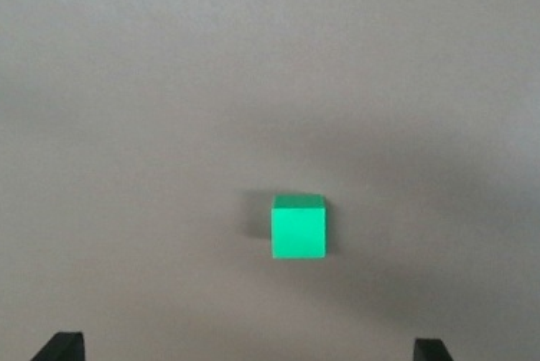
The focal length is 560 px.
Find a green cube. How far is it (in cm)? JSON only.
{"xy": [298, 216], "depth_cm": 36.3}
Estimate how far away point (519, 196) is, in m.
0.387
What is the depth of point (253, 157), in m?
0.388
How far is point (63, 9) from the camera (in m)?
0.371
